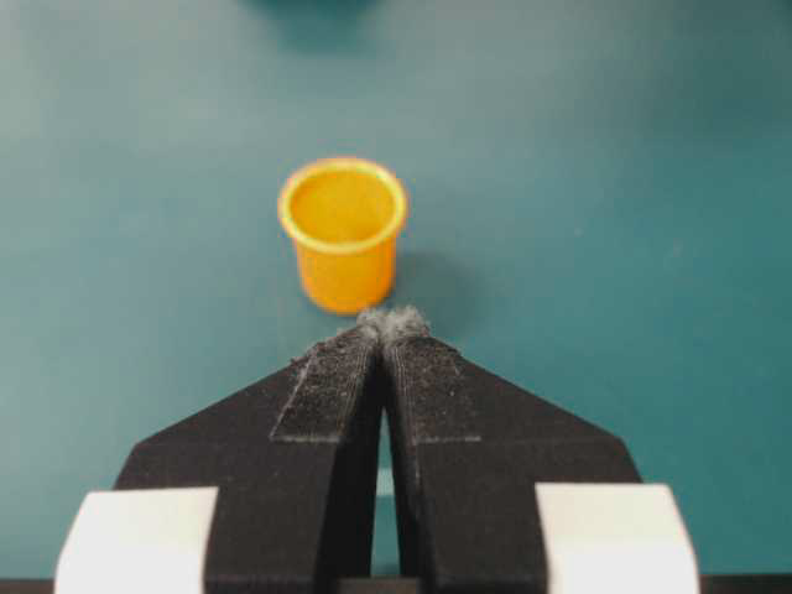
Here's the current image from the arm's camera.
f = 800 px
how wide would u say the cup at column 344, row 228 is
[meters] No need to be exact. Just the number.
0.06

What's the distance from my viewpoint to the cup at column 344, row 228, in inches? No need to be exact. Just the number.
17

